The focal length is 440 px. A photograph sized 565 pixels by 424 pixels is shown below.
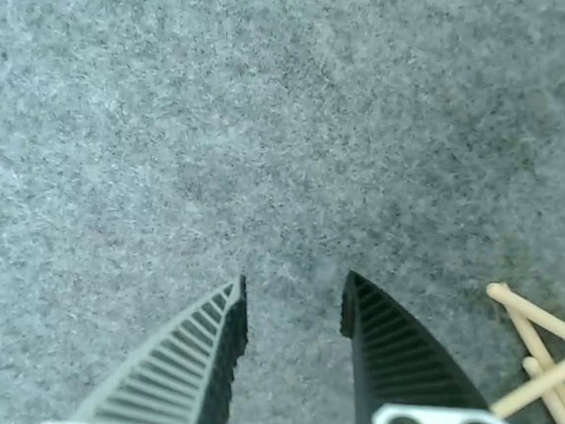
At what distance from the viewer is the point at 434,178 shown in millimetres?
165

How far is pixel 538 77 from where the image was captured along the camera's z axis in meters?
0.163

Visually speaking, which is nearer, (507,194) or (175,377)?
(175,377)

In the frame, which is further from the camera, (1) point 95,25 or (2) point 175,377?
(1) point 95,25

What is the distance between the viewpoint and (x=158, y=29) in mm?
158

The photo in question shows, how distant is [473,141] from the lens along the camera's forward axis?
16.4 cm

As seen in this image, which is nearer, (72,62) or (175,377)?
(175,377)

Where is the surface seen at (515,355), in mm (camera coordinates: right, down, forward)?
(90, 56, 171)

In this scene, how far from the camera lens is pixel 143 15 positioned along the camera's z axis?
15.8 centimetres

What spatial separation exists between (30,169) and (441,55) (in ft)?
0.507

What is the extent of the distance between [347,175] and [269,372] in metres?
0.080

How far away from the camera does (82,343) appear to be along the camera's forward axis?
0.539 feet

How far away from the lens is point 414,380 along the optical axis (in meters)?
0.086

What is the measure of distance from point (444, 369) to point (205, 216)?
0.330ft

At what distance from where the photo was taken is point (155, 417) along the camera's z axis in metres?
0.076

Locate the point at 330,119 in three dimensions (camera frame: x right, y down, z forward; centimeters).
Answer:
(1.8, -3.4, 16.2)

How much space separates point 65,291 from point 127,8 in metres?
0.105

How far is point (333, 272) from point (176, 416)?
0.321 ft

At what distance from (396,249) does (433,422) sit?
9.8 cm

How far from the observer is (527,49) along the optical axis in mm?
162

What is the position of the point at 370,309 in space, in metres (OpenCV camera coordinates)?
(0.023, 0.025, 0.113)
